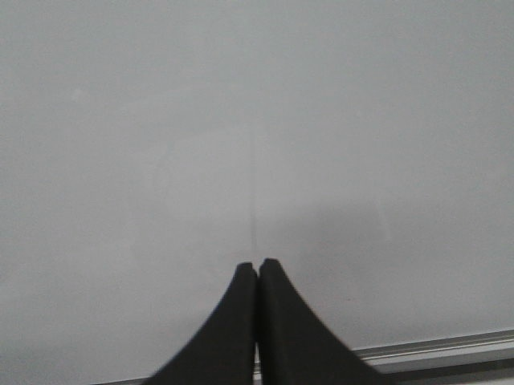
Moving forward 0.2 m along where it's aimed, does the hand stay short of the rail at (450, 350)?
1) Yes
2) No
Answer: 2
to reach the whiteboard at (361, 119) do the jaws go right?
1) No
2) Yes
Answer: 2
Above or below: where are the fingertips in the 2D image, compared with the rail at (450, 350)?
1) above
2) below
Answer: 1
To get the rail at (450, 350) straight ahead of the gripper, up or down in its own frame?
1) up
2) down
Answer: 2
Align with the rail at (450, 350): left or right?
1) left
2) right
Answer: 2
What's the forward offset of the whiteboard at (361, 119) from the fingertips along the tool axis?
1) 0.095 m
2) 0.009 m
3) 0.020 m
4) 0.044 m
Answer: 1
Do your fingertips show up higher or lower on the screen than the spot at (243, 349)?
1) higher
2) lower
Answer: 1
